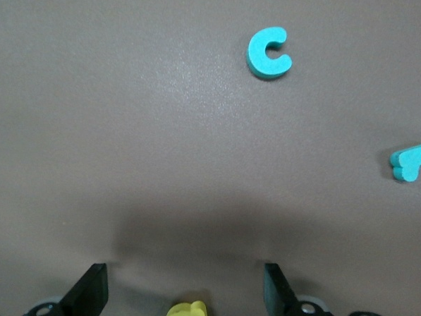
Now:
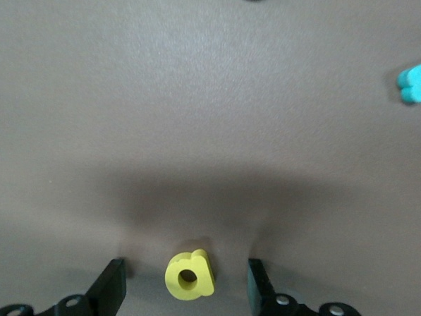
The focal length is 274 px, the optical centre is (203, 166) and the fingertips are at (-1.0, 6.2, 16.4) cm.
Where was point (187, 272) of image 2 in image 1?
out of view
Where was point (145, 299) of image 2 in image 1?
out of view
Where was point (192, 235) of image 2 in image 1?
[192, 285]
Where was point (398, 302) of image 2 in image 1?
out of view
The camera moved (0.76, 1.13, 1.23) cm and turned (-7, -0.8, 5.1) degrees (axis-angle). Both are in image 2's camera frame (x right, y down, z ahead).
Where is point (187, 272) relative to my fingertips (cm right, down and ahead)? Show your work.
In image 1: out of view, so can't triangulate
Depth ≈ 15.4 cm
Right of the camera = (x - centre x) × depth / focal length = (187 - 203) × 15.4 / 274 = -0.9 cm
Down from the camera = (y - centre y) × depth / focal length = (272 - 166) × 15.4 / 274 = 6.0 cm
Offset = (right, down, depth) - fingertips = (-0.9, 6.0, 15.4) - (-1.0, 6.2, 16.4) = (0.1, -0.2, -1.0) cm
Would the fingertips close on that exact spot? yes
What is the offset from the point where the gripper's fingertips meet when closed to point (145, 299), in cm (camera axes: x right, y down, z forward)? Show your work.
In image 1: out of view, so can't triangulate
Depth ≈ 15.6 cm
Right of the camera = (x - centre x) × depth / focal length = (145 - 203) × 15.6 / 274 = -3.3 cm
Down from the camera = (y - centre y) × depth / focal length = (299 - 166) × 15.6 / 274 = 7.6 cm
Offset = (right, down, depth) - fingertips = (-3.3, 7.6, 15.6) - (-1.0, 6.2, 16.4) = (-2.3, 1.4, -0.8) cm
Would the fingertips close on that exact spot? maybe
